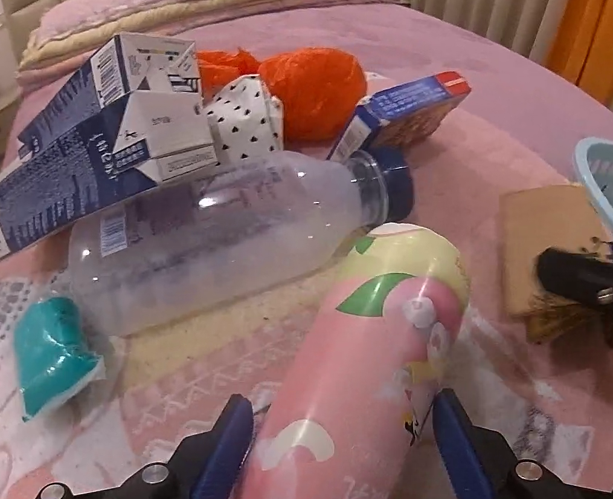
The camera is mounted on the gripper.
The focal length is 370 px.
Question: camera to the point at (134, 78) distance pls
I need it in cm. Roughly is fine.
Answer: roughly 13 centimetres

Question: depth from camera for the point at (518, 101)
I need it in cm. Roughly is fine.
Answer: roughly 78 centimetres

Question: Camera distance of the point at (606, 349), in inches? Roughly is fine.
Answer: roughly 6 inches

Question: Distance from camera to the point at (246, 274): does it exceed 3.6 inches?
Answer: yes

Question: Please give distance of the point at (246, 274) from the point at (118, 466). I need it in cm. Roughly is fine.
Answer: roughly 10 centimetres

